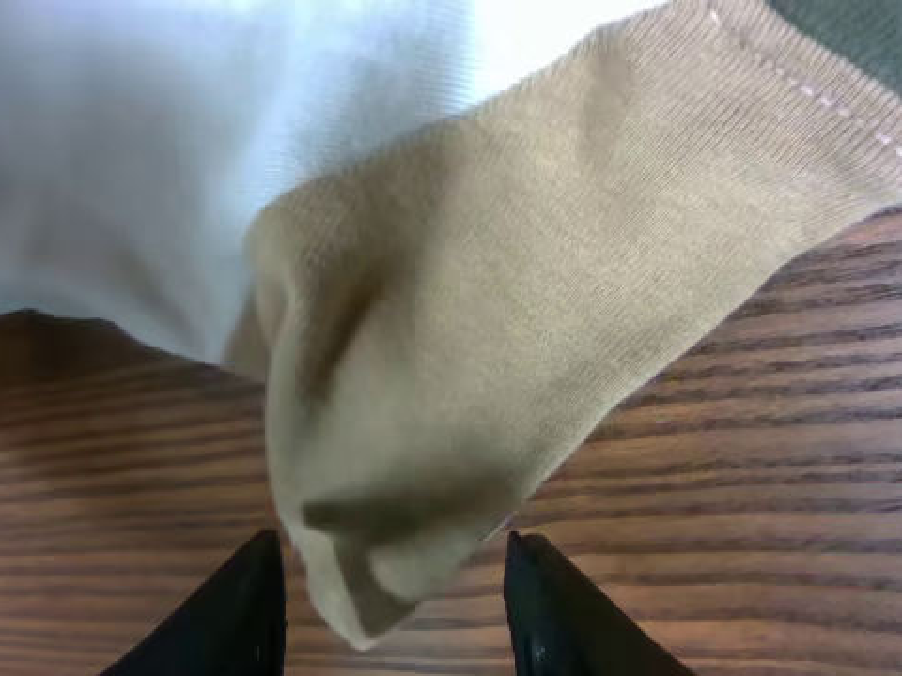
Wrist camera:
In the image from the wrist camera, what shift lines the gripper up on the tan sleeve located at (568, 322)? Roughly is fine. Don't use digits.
Two centimetres to the right, then four centimetres up.
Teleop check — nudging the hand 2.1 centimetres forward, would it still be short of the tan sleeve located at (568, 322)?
Nope.
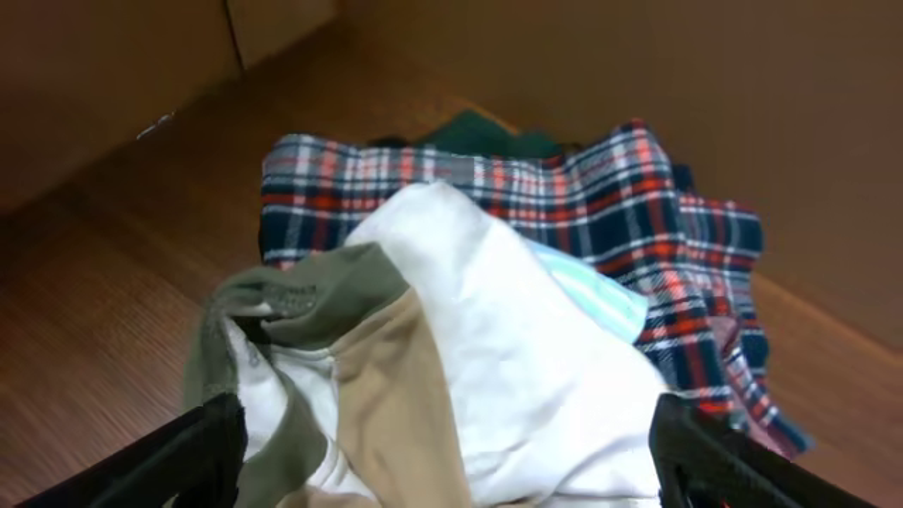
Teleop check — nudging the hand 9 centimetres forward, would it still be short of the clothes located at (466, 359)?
Nope.
